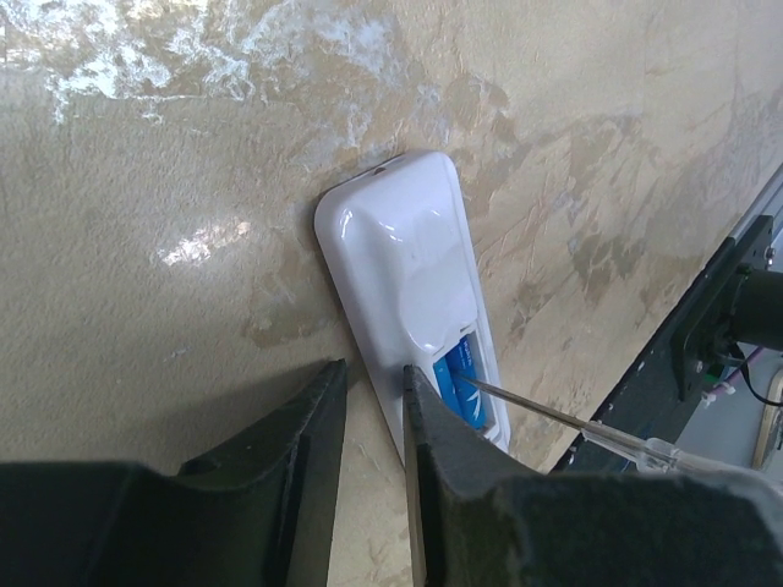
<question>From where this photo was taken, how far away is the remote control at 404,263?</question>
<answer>Maybe 0.134m.</answer>
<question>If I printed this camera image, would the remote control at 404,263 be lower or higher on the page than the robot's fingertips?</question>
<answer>The remote control at 404,263 is higher in the camera image.</answer>
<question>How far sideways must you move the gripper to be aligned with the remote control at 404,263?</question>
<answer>Best guess: 0.010m to the right.</answer>
